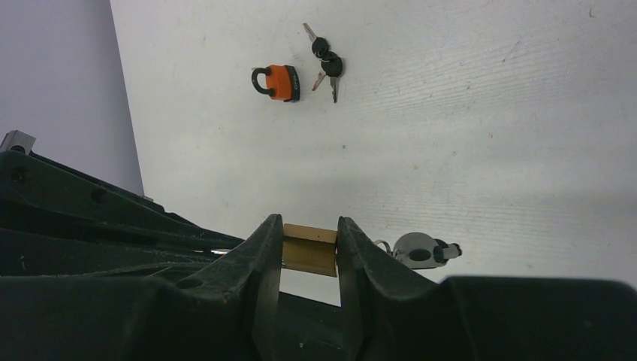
From where the picture was taken, the orange padlock seen at <278, 82> is about forty centimetres away.
From where the picture was taken, the surface at <309, 268> is about sixteen centimetres away.
From where the picture was taken, the small brass padlock seen at <309, 248> is about fifteen centimetres away.
From where the picture was taken, the surface at <16, 256> is about fourteen centimetres away.
From where the picture was taken, the surface at <128, 113> is about seventy-five centimetres away.
From where the picture was taken, the surface at <389, 159> is about thirty-eight centimetres away.
